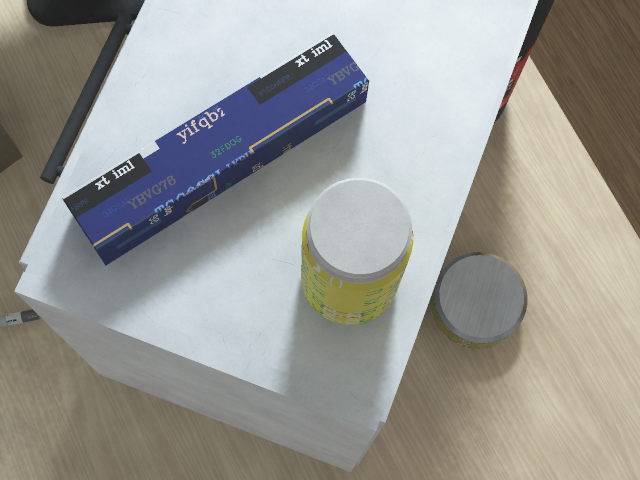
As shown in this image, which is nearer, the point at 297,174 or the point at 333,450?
the point at 297,174

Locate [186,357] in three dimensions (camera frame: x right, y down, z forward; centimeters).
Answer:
(-8.4, 7.4, 68.5)

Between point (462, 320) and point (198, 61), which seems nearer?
point (198, 61)

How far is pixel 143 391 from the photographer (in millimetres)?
992

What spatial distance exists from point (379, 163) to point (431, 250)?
0.068 metres

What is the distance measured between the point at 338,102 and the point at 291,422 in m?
0.242

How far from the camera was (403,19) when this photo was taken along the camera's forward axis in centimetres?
75.6

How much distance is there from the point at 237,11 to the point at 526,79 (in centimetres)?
42.5

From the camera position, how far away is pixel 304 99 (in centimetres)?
69.9

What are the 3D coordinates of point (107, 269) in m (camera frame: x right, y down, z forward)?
(-0.136, 0.019, 0.700)

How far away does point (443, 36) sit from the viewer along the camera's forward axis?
753 mm

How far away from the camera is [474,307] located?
0.985 metres

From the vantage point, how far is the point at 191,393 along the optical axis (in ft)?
2.826

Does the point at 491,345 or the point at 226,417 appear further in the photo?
the point at 491,345

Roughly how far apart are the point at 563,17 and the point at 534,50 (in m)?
0.164

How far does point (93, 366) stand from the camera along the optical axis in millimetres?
950

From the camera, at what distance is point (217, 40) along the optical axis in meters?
0.748
